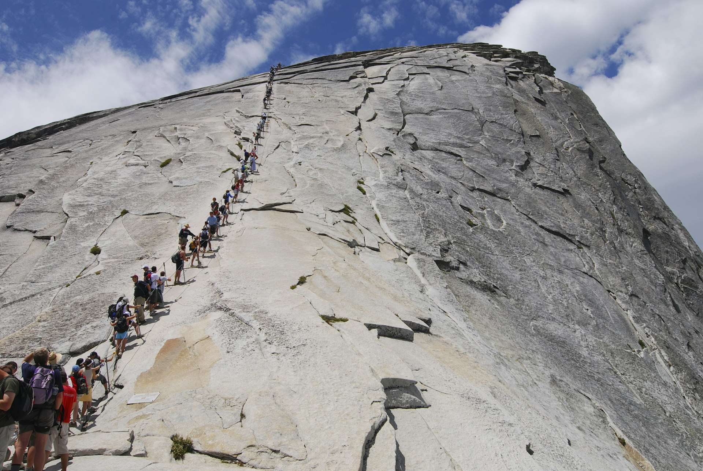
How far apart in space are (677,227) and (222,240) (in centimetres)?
3749

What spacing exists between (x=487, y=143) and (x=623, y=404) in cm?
2370

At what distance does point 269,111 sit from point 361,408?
115ft

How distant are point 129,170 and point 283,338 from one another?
2134 cm

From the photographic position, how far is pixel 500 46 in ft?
201

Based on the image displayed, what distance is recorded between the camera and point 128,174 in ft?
93.5

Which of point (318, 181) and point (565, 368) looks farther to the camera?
point (318, 181)

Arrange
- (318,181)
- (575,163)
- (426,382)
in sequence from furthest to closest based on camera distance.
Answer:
(575,163)
(318,181)
(426,382)

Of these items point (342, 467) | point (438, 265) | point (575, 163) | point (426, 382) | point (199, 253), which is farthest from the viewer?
point (575, 163)

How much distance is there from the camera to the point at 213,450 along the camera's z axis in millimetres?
8773

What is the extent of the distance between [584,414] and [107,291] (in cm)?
1713

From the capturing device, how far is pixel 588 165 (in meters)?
38.7

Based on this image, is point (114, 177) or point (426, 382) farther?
point (114, 177)

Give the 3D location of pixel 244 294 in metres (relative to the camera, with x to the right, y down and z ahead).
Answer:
(-3.25, 1.79, 14.58)

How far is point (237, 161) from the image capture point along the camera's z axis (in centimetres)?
3020

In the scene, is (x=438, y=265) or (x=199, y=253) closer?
(x=199, y=253)

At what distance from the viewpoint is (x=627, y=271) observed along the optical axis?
29641 mm

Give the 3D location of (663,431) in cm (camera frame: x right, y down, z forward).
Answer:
(1217, 765, 1873)

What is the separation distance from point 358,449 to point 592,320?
62.2 ft

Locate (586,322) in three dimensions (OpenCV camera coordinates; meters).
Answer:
(11.42, 4.24, 23.36)

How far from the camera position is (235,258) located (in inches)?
695

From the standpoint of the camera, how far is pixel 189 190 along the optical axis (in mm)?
26297

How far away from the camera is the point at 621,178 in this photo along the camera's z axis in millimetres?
40344
